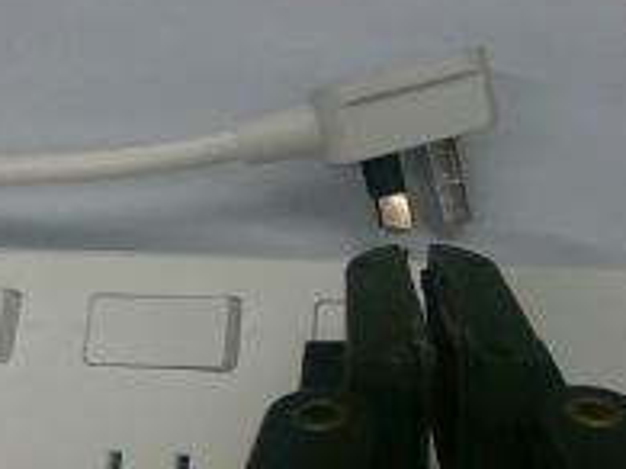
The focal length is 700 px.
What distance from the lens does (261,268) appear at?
0.448ft

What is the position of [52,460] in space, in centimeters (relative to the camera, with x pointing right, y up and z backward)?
(-4.8, -4.2, -13.0)

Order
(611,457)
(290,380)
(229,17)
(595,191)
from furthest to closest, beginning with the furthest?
(229,17) > (595,191) > (290,380) > (611,457)

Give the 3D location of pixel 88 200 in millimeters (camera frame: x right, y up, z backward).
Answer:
(-54, 8, -174)

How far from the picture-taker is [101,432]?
0.428ft

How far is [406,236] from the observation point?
162mm

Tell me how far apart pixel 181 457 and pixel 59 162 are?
6.6 centimetres

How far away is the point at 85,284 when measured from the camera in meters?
0.140

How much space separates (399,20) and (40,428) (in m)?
0.127

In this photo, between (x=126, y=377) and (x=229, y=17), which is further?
(x=229, y=17)

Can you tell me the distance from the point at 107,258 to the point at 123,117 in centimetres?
5.4

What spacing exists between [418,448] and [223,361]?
6.1 centimetres

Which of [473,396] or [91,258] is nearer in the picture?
[473,396]

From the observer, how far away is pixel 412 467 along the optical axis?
0.078 metres

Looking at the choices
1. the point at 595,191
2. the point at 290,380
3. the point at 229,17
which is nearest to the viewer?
the point at 290,380

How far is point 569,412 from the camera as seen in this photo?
6.9cm

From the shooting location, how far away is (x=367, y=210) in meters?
0.166

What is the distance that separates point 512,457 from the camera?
0.243ft

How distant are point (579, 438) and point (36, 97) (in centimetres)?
16.4

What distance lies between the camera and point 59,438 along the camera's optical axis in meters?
0.131

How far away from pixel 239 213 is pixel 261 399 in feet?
0.178

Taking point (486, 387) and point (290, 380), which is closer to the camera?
point (486, 387)

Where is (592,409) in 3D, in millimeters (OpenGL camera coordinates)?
(29, -18, -70)
